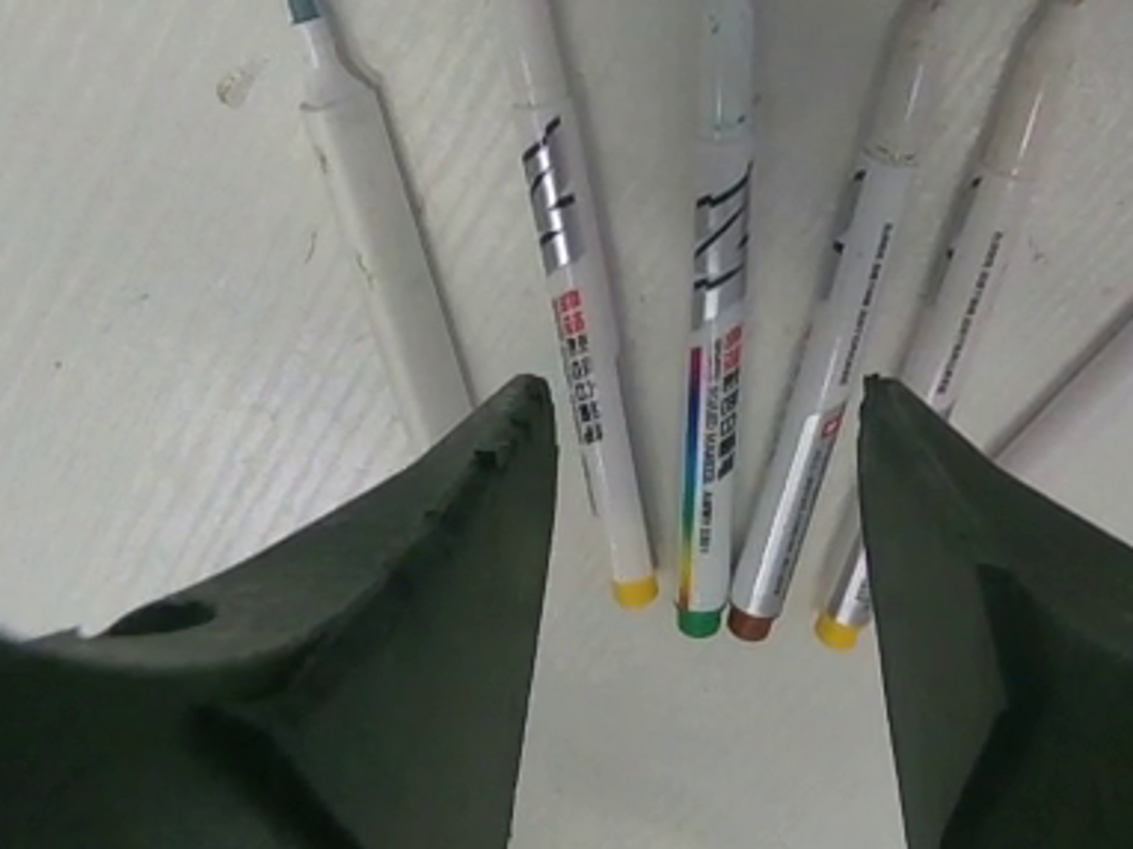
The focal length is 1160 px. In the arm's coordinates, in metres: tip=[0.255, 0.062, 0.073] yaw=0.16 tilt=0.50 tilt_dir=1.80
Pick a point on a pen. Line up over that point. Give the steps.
Pen: at (573, 253)
Going straight down, the gripper lands at: (722, 262)
Gap right in the image ≈ -0.025 m
Gap up in the image ≈ 0.002 m
Image right, in the arm's axes = (cos(yaw), sin(yaw)) = (cos(0.16), sin(0.16)) = (0.987, 0.159)
Image up, in the arm's axes = (-sin(yaw), cos(yaw)) = (-0.159, 0.987)
Move = gap right × image right + gap up × image up = -0.025 × (0.987, 0.159) + 0.002 × (-0.159, 0.987) = (-0.025, -0.002) m
Target = tip + move = (0.255, 0.062) + (-0.025, -0.002) = (0.230, 0.060) m
Distance to move = √((-0.025)² + (-0.002)²) = 0.025 m
Lined up before the move (within 0.02 m)? 0.025 ≥ 0.02, so no
